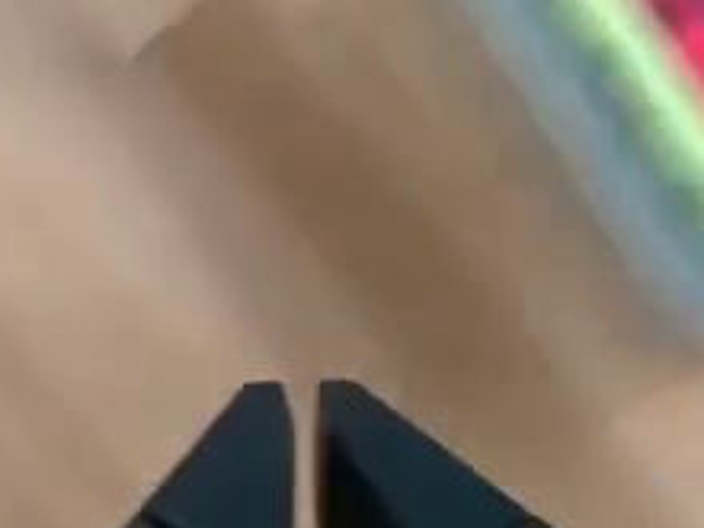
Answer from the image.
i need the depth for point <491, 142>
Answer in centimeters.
It's about 29.8 centimeters away.

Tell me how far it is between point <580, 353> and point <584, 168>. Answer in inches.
Roughly 2.0 inches in a straight line.

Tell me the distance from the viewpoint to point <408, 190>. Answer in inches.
11.6 inches.

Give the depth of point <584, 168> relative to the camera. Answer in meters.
It's 0.301 meters away.

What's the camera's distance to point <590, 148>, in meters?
Around 0.301 meters.

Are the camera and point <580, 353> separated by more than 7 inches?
yes

